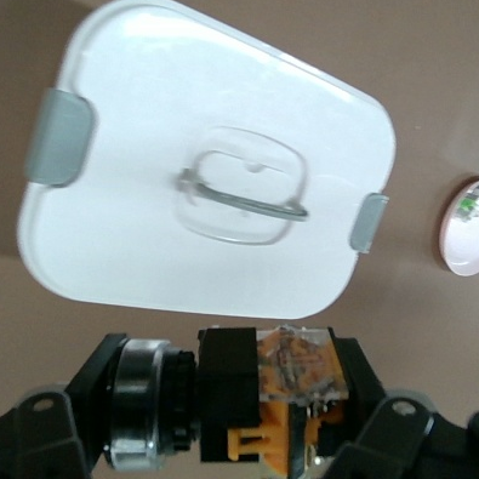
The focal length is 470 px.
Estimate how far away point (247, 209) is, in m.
0.418
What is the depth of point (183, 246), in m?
0.395
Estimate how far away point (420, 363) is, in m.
0.891
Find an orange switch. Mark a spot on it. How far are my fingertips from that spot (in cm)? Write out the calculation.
Where the fingertips would meet: at (231, 370), depth ≈ 16.4 cm
Orange switch: at (274, 394), depth ≈ 12.2 cm
Ahead = object depth - fingertip depth = 12.2 - 16.4 = -4.2 cm
Right of the fingertips ≈ 1.4 cm
Down from the fingertips ≈ -1.0 cm
Distance = √(ahead² + right² + down²) = √((-4.2)² + 1.4² + (-1.0)²) = 4.5 cm
